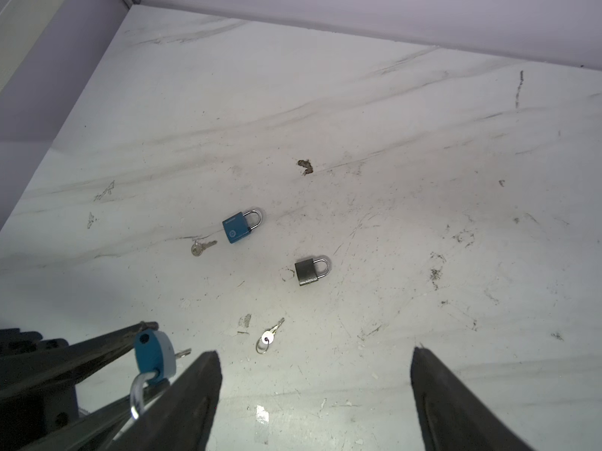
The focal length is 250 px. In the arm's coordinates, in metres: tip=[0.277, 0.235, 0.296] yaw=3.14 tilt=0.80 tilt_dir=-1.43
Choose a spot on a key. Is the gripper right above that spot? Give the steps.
Key: at (198, 248)
Where the gripper would land: (339, 321)
Offset right in the image ≈ -0.224 m
Offset up in the image ≈ 0.106 m
Image right, in the arm's axes = (cos(yaw), sin(yaw)) = (cos(3.14), sin(3.14)) = (-1.000, 0.002)
Image up, in the arm's axes = (-sin(yaw), cos(yaw)) = (-0.002, -1.000)
Move = offset right × image right + offset up × image up = -0.224 × (-1.000, 0.002) + 0.106 × (-0.002, -1.000) = (0.224, -0.106) m
New position = tip + move = (0.277, 0.235) + (0.224, -0.106) = (0.501, 0.129) m
Distance to move = √(0.224² + (-0.106)²) = 0.248 m
Lined up (within 0.02 m)? 0.248 ≥ 0.02, so no
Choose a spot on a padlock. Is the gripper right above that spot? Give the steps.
Padlock: at (238, 229)
Where the gripper would land: (339, 321)
Offset right in the image ≈ -0.152 m
Offset up in the image ≈ 0.129 m
Image right, in the arm's axes = (cos(yaw), sin(yaw)) = (cos(3.14), sin(3.14)) = (-1.000, 0.002)
Image up, in the arm's axes = (-sin(yaw), cos(yaw)) = (-0.002, -1.000)
Move = offset right × image right + offset up × image up = -0.152 × (-1.000, 0.002) + 0.129 × (-0.002, -1.000) = (0.152, -0.129) m
New position = tip + move = (0.277, 0.235) + (0.152, -0.129) = (0.429, 0.106) m
Distance to move = √(0.152² + (-0.129)²) = 0.199 m
Lined up (within 0.02 m)? 0.199 ≥ 0.02, so no
